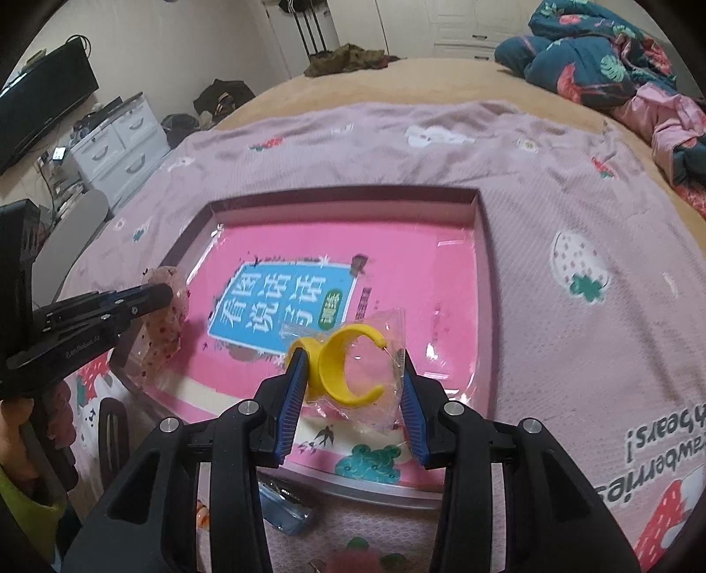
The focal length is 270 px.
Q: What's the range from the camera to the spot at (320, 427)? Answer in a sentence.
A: Looking through the camera, the spot at (320, 427) is about 15.3 centimetres away.
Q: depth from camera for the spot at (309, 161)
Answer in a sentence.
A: The estimated depth of the spot at (309, 161) from the camera is 33.4 centimetres.
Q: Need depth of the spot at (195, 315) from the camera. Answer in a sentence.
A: The spot at (195, 315) sits 23.2 centimetres from the camera.
